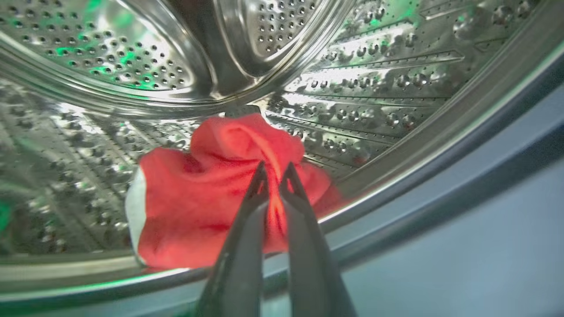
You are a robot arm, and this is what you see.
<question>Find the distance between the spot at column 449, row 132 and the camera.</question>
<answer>4.9 inches</answer>
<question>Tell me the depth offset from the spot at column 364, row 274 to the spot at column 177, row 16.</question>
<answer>6.6 inches</answer>
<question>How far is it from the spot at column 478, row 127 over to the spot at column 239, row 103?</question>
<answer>13.5 inches</answer>
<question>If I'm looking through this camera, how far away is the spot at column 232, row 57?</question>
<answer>14.1 inches</answer>
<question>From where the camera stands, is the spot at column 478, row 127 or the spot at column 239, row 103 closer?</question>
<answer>The spot at column 478, row 127</answer>
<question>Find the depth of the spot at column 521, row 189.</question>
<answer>3.9 inches</answer>
